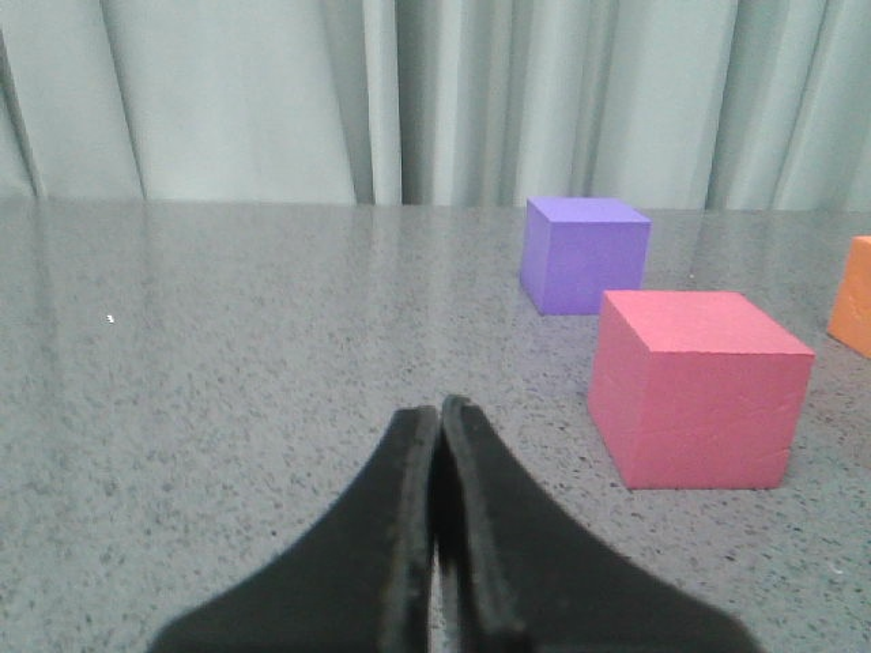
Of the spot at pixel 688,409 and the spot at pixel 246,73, the spot at pixel 246,73 is higher.
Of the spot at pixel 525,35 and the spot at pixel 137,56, the spot at pixel 525,35 is higher.
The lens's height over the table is one hundred sixty millimetres.
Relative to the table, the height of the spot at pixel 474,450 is one hundred one millimetres.
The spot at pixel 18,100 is eighty-nine millimetres above the table.
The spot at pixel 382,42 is one hundred forty-seven millimetres above the table.
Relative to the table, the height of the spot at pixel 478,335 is zero millimetres.
